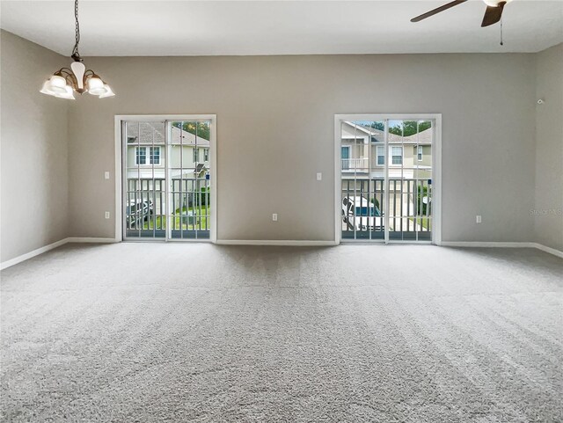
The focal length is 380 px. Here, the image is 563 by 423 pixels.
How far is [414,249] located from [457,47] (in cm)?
299

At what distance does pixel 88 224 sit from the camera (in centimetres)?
627

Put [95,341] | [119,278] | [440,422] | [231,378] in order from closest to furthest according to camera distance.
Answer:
[440,422] < [231,378] < [95,341] < [119,278]

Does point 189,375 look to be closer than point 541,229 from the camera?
Yes

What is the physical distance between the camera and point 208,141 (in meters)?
6.22

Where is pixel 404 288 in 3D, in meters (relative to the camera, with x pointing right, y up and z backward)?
(1.26, -0.80, -3.95)

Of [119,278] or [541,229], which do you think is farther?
[541,229]

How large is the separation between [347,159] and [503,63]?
2.72m

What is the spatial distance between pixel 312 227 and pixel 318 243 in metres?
0.27

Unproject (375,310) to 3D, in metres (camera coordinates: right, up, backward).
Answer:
(0.81, -0.86, -3.33)

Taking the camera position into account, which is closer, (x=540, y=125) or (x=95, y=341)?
(x=95, y=341)

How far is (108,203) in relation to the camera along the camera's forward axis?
6.25 metres

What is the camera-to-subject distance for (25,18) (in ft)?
14.5

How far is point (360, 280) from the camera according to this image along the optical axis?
4270 mm

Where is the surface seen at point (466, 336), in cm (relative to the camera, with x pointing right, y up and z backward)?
(135, -91, -280)

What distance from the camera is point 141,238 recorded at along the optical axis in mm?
6449

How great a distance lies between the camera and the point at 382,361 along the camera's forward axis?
8.00ft

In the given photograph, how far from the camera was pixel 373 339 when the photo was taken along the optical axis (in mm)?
2748

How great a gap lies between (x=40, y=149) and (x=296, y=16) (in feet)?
13.1

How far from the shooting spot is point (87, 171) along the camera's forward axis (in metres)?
6.21

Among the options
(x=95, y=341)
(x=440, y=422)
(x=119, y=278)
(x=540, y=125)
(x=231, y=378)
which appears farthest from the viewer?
(x=540, y=125)

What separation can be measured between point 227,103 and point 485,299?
4.49 m

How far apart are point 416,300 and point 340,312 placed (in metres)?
0.82
